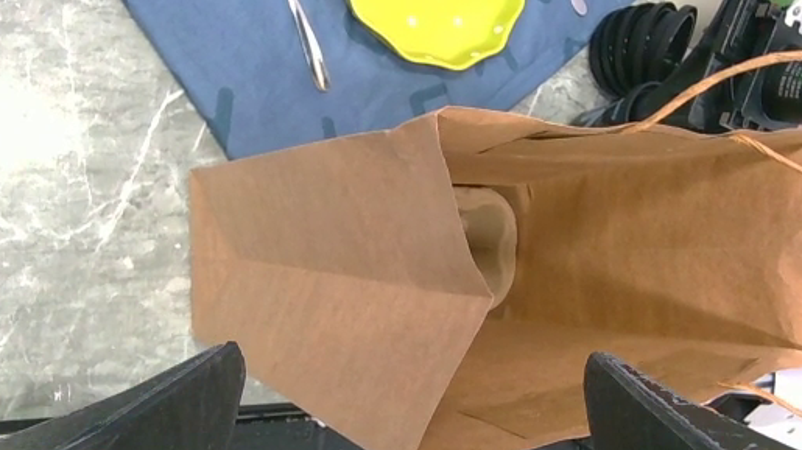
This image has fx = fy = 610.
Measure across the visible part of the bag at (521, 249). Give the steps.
Actual span ≈ 11.7 cm
Edge pixels: (488, 111), (567, 437)
Apparent span = √((567 - 488)² + (437 - 111)²) = 335 px
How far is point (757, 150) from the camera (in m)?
0.312
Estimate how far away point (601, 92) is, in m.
0.651
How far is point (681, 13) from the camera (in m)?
0.577
